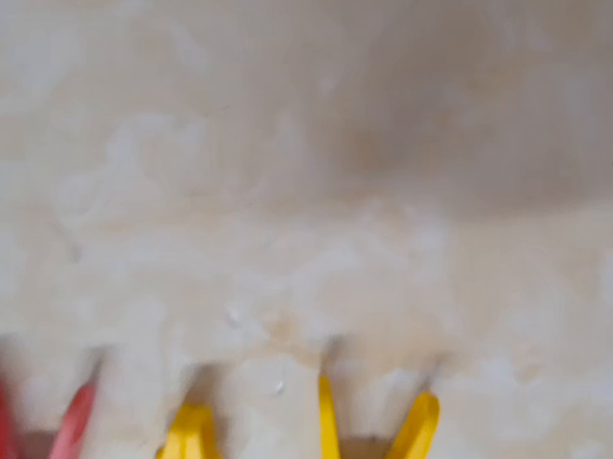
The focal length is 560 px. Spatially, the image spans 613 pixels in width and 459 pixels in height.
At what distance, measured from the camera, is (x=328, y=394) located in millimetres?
141

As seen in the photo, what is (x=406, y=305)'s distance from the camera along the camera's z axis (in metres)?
0.14

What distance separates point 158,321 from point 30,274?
3.5 centimetres

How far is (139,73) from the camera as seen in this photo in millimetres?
131

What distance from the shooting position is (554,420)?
14.4cm

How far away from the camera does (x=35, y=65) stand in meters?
0.13

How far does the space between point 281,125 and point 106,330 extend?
0.07 m

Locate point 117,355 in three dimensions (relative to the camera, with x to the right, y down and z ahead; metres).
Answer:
(-0.049, 0.030, 0.144)

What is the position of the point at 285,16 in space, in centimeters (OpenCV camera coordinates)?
(-0.5, -4.7, 12.8)

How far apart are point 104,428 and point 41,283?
0.130ft

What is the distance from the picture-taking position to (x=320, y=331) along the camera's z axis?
141 mm

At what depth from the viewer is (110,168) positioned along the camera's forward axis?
0.444ft

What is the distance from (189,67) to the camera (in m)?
0.13

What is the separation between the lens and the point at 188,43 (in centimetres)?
13.0

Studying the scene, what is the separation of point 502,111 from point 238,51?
64 millimetres

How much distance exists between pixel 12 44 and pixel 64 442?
0.304 ft

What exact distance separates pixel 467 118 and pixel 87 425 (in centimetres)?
12.0

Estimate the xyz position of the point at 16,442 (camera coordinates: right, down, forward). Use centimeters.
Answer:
(-7.7, 5.3, 14.8)
